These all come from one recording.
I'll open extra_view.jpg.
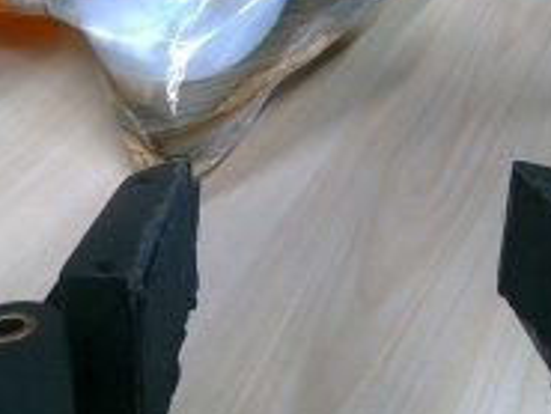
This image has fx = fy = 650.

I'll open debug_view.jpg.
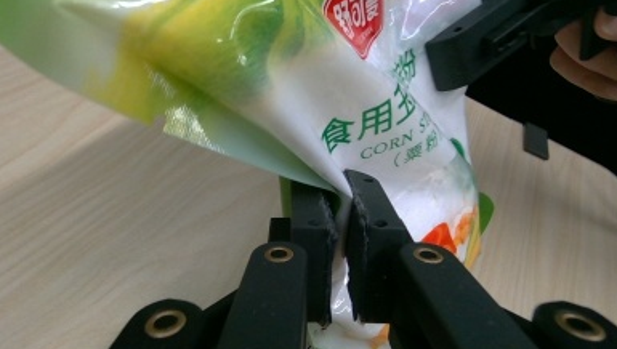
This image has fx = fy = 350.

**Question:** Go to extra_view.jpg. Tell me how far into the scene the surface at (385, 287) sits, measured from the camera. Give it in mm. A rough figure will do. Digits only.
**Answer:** 202

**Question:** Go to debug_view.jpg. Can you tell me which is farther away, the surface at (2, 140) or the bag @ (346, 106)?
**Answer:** surface at (2, 140)

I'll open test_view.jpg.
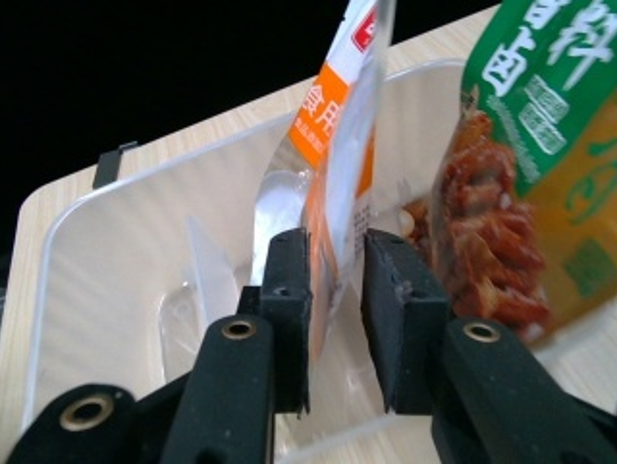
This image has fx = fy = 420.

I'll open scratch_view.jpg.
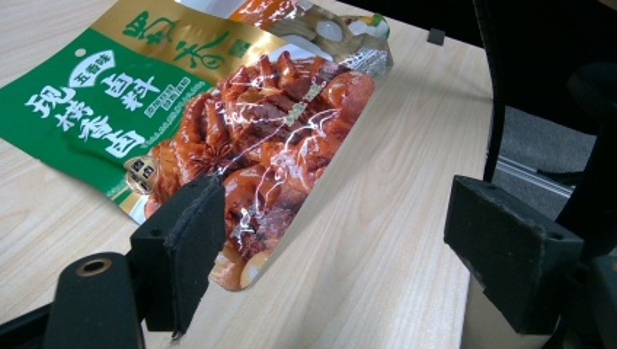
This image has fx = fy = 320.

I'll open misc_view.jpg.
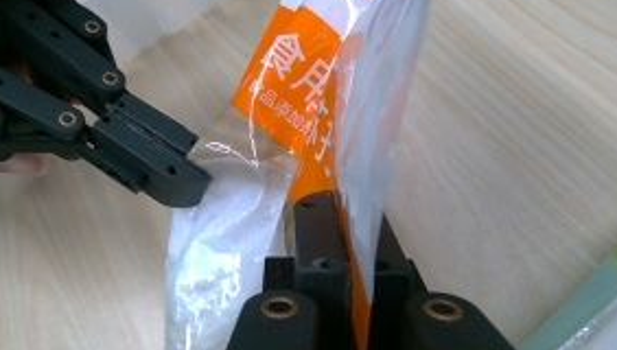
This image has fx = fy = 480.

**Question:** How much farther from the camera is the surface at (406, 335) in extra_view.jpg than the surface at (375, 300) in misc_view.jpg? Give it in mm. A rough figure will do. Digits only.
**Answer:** 116

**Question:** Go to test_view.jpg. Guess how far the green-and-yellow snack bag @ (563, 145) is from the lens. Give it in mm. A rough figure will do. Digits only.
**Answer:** 137

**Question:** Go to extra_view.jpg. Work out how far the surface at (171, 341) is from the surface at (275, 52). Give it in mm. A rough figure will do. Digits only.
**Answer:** 157

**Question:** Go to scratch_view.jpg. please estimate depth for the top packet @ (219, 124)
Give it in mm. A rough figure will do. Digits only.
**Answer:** 203

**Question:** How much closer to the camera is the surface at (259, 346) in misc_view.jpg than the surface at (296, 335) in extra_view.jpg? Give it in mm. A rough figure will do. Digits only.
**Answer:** 128

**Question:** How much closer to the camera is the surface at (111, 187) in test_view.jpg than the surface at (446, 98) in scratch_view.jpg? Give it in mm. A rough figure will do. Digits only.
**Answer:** 105

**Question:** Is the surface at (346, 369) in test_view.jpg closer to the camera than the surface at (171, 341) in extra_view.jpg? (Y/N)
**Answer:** N.

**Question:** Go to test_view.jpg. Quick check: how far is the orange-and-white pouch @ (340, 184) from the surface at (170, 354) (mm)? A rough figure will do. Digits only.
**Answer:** 202

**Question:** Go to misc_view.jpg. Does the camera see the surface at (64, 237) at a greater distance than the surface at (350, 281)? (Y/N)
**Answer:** Y.

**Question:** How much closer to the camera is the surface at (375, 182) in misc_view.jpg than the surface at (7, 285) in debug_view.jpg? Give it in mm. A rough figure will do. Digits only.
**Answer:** 52

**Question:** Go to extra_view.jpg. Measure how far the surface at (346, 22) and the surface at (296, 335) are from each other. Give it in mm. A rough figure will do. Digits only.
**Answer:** 124

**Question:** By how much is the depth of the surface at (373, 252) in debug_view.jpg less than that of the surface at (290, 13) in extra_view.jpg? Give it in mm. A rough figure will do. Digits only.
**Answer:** 152

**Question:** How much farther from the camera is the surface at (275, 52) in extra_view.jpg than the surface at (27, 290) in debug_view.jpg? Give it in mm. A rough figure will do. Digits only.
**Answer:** 82

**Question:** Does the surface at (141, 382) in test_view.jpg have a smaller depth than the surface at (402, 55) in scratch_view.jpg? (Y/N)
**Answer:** Y.

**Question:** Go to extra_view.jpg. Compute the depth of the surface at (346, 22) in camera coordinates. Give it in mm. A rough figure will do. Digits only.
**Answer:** 246

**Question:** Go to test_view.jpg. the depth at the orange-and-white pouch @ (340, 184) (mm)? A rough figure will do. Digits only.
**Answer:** 97

